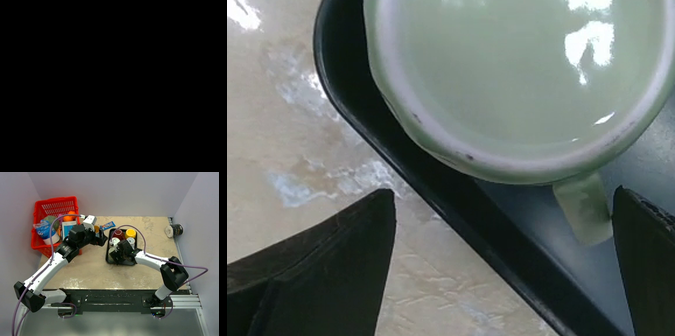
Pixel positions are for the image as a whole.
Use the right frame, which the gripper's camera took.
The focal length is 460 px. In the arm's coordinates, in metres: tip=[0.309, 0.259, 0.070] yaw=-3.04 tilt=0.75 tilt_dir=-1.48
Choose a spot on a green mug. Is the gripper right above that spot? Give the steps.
Green mug: at (521, 8)
Where the gripper would land: (502, 167)
Offset right in the picture ≈ 0.003 m
Offset up in the picture ≈ 0.054 m
Picture right, in the arm's axes = (cos(yaw), sin(yaw)) = (cos(-3.04), sin(-3.04)) = (-0.995, -0.101)
Picture up, in the arm's axes = (-sin(yaw), cos(yaw)) = (0.101, -0.995)
Move = offset right · picture right + offset up · picture up = 0.003 · (-0.995, -0.101) + 0.054 · (0.101, -0.995) = (0.002, -0.054) m
Goal = tip + move = (0.309, 0.259) + (0.002, -0.054) = (0.311, 0.205) m
Length of the move = √(0.002² + (-0.054)²) = 0.054 m
Lined up (within 0.02 m)? 0.054 ≥ 0.02, so no
